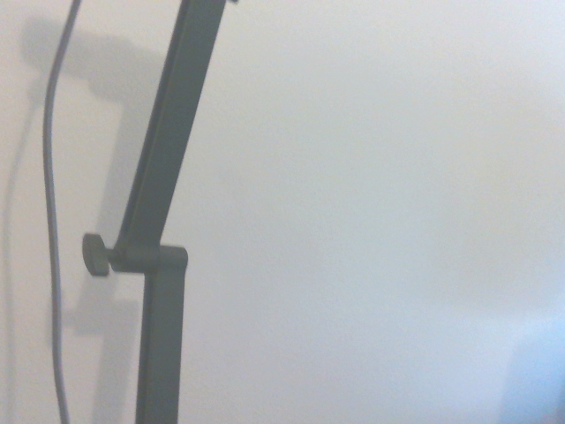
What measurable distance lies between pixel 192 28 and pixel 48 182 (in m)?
0.15

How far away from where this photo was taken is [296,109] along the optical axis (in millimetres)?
600

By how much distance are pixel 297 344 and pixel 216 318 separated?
4.92 inches

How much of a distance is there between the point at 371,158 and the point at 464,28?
255 millimetres

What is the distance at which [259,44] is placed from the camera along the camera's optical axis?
0.56 metres

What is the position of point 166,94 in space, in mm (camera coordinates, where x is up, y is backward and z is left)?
(88, -382, 81)

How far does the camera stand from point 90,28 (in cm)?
45.7

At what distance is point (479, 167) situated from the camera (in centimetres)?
83.1

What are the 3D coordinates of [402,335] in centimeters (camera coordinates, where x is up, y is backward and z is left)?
(-16.7, -76.5, -17.4)

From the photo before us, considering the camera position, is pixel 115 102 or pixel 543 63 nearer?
pixel 115 102

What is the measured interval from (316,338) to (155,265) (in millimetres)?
314

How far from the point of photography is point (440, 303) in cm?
81.4

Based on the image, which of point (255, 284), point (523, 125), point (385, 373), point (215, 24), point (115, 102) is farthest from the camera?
point (523, 125)

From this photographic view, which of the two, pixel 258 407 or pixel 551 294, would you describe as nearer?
pixel 258 407

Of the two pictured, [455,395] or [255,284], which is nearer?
[255,284]

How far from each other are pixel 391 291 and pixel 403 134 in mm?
215

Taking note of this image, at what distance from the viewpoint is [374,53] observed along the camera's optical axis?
662 millimetres

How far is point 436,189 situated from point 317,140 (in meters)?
0.24

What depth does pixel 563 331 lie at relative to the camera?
107.3 centimetres

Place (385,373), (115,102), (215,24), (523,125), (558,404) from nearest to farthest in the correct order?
(215,24) < (115,102) < (385,373) < (523,125) < (558,404)

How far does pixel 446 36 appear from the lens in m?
0.74

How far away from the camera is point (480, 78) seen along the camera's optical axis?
2.632ft

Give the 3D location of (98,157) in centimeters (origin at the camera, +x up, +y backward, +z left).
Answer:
(5.4, -47.6, 16.1)
